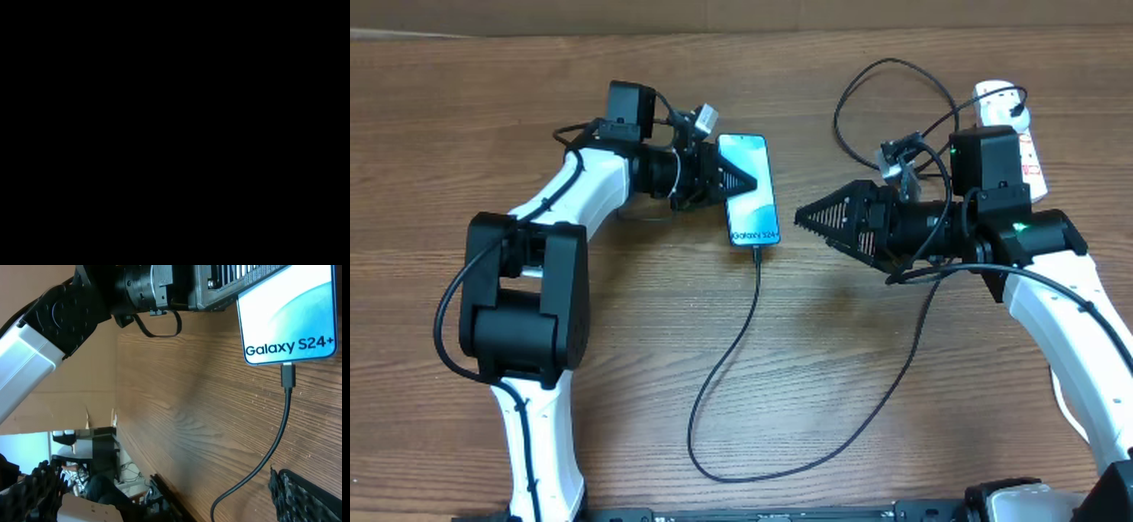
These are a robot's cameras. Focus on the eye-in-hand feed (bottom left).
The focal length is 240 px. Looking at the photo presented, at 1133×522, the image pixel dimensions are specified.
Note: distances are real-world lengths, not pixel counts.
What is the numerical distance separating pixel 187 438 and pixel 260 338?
318 millimetres

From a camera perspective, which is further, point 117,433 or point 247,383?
point 117,433

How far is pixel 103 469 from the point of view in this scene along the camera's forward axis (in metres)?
3.590

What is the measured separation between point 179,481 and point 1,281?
2.599 ft

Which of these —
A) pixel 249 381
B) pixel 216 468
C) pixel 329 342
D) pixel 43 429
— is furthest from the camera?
pixel 43 429

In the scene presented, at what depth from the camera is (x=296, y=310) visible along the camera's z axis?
19.4 cm

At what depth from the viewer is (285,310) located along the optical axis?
0.649 ft

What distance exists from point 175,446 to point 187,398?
0.126 meters

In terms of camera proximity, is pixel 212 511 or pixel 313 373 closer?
pixel 313 373

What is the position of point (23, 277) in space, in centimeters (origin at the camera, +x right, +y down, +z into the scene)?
(-46.9, -36.7, 75.1)

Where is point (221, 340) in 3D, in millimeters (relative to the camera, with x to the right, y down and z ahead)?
(82, -84, 385)

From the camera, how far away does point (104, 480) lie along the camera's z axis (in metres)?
2.205

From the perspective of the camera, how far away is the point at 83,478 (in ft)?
11.367

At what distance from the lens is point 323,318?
0.607 feet

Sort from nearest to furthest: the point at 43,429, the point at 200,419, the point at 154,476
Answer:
1. the point at 200,419
2. the point at 154,476
3. the point at 43,429

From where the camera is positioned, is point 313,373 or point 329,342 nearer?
point 329,342

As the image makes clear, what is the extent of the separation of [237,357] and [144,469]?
0.500 meters

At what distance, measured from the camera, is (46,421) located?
889mm

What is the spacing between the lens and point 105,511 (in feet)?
1.291

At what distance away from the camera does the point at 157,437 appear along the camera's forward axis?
2.068 feet

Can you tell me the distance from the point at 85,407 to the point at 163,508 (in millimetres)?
551

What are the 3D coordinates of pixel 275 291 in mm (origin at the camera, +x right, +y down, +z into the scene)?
(88, -85, 198)

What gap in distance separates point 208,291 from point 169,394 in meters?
0.358
